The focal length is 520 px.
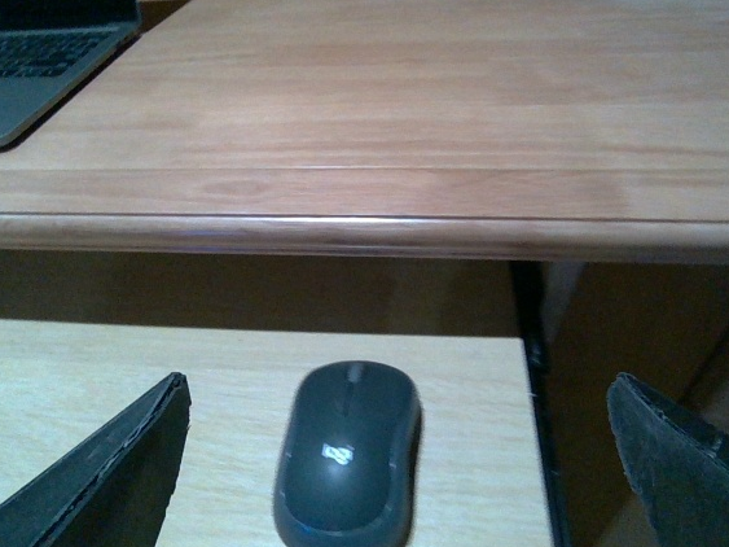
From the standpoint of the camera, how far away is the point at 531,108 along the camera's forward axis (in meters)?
0.334

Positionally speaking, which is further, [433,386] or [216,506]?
[433,386]

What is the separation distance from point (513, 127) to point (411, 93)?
0.082 m

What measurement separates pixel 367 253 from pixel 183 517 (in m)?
0.148

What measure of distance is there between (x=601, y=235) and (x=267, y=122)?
217 millimetres

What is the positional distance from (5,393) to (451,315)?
25.4 centimetres

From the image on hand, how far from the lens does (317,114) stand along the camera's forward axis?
34.4 cm

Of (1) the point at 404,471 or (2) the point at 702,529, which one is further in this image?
(1) the point at 404,471

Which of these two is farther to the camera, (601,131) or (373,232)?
(601,131)

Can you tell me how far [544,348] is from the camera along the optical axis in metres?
0.283

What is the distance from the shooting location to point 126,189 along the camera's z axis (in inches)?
11.03

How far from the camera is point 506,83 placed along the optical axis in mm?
364

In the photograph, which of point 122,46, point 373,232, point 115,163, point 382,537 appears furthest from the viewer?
point 122,46

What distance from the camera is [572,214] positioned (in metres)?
0.246

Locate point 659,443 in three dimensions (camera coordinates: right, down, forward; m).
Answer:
(0.049, 0.028, 0.086)

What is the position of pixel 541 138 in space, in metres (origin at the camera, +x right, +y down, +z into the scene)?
(0.104, -0.079, 0.304)

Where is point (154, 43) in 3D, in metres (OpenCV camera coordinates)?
(-0.201, -0.221, 0.489)

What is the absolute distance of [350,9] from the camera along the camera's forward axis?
1.738 ft

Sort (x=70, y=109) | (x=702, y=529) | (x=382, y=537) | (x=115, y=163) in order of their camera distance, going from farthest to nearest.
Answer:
(x=70, y=109) → (x=115, y=163) → (x=382, y=537) → (x=702, y=529)

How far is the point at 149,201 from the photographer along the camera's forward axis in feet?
0.894

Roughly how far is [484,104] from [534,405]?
0.195 meters

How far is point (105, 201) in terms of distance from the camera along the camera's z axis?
27.0cm
